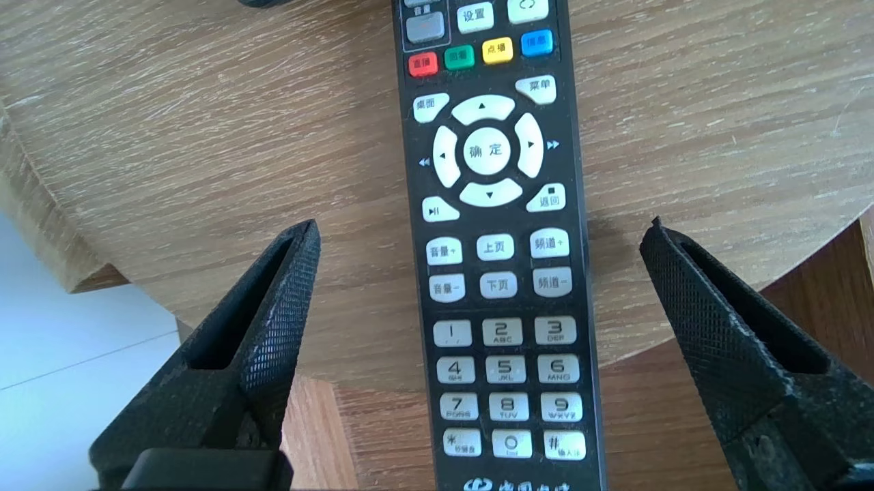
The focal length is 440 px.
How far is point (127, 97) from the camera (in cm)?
18.4
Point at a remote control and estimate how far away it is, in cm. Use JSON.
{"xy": [487, 91], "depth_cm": 12.0}
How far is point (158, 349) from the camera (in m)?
0.80
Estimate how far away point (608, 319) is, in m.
0.14
